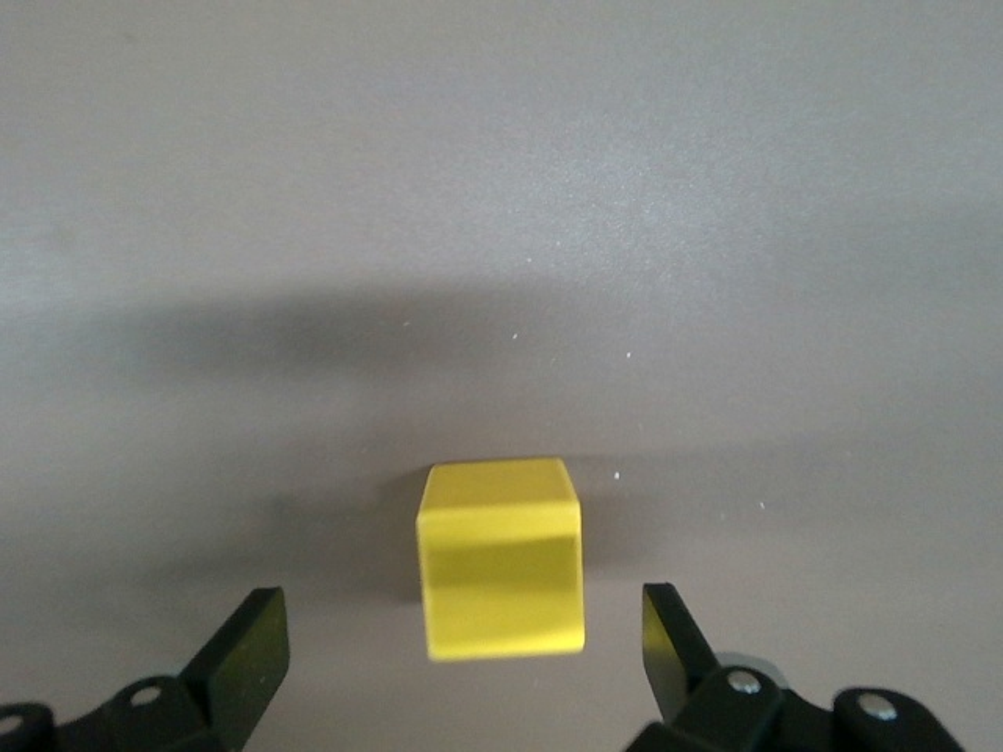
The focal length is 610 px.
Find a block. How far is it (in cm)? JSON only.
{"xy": [502, 555], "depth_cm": 18.6}
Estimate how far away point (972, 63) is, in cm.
20.6
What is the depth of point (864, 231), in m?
0.215
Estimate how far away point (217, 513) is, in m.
0.225
